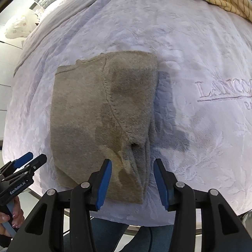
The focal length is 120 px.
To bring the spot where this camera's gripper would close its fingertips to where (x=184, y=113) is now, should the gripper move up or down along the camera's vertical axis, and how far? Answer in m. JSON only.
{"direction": "up", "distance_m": 0.062}

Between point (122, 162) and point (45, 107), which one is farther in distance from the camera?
point (45, 107)

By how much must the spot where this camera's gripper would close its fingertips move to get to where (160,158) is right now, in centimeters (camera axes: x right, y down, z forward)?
(4.2, 0.4, 4.0)

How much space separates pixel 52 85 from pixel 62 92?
0.440 ft

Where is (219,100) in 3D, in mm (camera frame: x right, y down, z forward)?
(145, -43, 140)

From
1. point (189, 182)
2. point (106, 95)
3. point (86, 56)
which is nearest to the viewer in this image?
point (189, 182)

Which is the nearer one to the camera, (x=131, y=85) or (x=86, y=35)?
(x=131, y=85)

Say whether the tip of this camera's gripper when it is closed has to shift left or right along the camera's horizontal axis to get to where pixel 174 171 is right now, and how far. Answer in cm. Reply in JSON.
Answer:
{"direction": "right", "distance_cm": 6.0}

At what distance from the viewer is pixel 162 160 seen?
0.542 feet

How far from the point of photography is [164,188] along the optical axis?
0.07 metres

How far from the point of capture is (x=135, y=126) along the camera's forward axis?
0.15 m

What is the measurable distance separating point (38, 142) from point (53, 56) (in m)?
0.31

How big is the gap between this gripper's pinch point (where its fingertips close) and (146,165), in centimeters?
4.3

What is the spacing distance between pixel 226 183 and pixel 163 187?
0.13 meters

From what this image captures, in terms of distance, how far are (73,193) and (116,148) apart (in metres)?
0.11

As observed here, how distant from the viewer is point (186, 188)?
0.07 meters

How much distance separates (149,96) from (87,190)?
0.14m

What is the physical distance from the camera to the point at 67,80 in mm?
250

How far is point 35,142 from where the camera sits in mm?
312

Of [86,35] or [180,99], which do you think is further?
[86,35]

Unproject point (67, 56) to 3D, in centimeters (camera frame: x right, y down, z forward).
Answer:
(-19.7, -23.3, 31.2)

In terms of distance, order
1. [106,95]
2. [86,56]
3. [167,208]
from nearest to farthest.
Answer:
[167,208] → [106,95] → [86,56]

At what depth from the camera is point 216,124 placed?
0.444ft

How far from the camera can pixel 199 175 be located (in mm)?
135

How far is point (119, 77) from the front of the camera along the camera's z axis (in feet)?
0.60

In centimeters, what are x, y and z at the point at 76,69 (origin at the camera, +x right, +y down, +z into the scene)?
(-12.6, -14.3, 25.6)

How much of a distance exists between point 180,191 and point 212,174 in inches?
4.29
